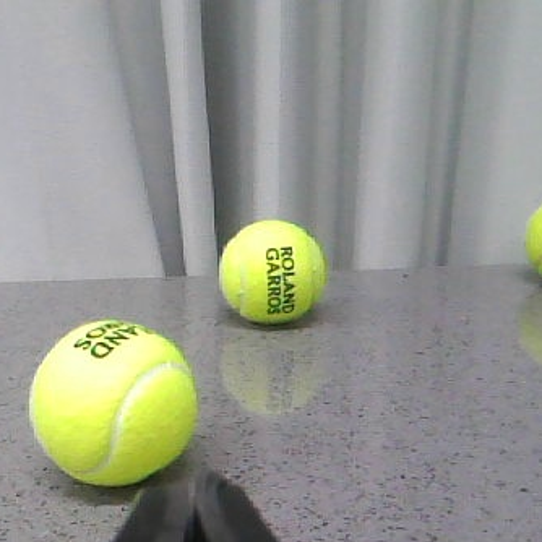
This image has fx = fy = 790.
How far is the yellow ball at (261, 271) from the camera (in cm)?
49.9
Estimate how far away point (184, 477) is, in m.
0.341
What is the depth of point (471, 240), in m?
0.658
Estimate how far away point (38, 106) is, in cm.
61.3
